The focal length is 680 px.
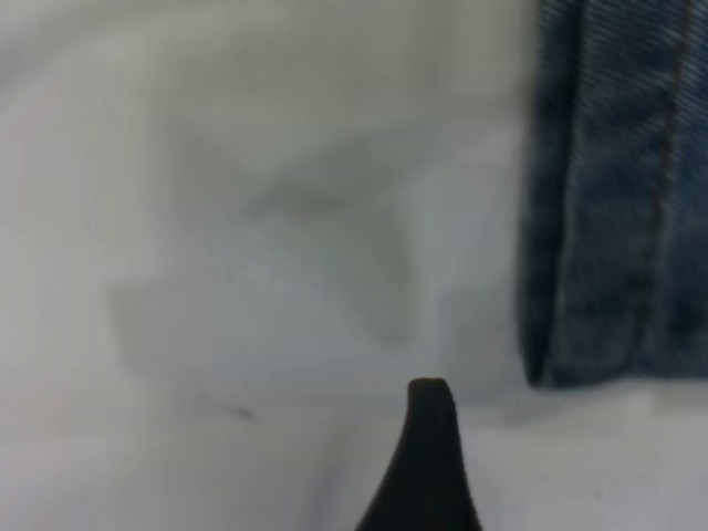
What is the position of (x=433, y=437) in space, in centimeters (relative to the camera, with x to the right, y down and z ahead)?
(1.1, 2.5, 10.3)

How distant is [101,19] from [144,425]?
0.074 meters

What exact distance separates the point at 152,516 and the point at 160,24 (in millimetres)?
97

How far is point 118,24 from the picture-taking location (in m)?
0.103

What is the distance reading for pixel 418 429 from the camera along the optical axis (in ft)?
0.347

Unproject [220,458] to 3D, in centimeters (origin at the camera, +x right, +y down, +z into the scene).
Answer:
(-2.8, 3.7, 13.6)

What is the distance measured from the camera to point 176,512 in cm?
14.1

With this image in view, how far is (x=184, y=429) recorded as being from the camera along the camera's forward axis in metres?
0.133

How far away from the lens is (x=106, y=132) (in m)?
0.109

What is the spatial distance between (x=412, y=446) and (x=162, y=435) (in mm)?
57

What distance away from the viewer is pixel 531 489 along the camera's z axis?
14.1 centimetres

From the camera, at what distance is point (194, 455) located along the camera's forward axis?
13.6cm

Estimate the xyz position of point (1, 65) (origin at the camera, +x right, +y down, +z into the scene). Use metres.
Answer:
(-0.055, -0.032, 0.104)

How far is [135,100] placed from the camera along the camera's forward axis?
0.107m

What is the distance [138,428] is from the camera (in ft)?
0.436
